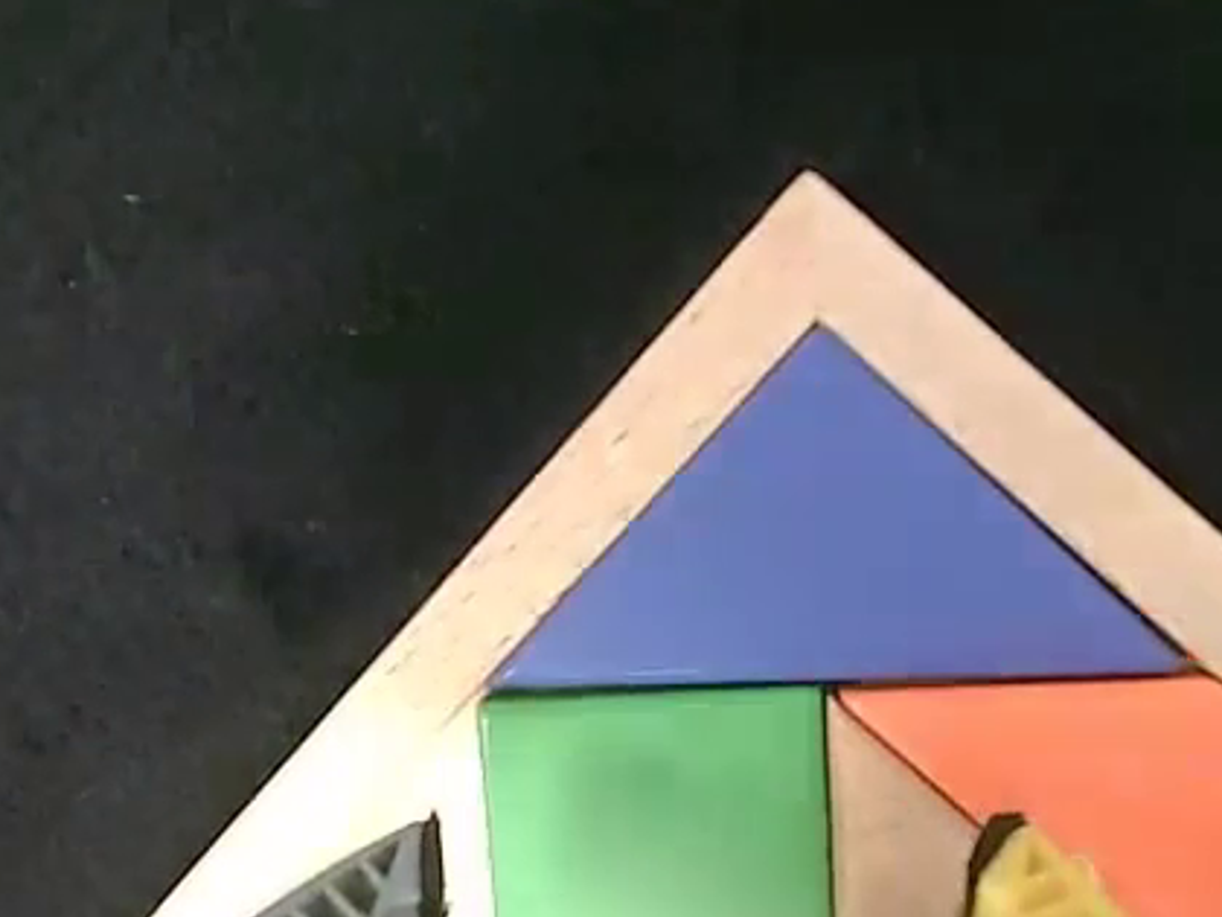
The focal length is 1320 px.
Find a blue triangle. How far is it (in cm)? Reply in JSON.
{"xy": [842, 531], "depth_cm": 13.5}
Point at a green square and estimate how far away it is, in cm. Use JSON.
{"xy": [659, 851], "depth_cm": 14.4}
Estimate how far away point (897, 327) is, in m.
0.131
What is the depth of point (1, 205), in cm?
14.4
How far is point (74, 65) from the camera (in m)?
0.140
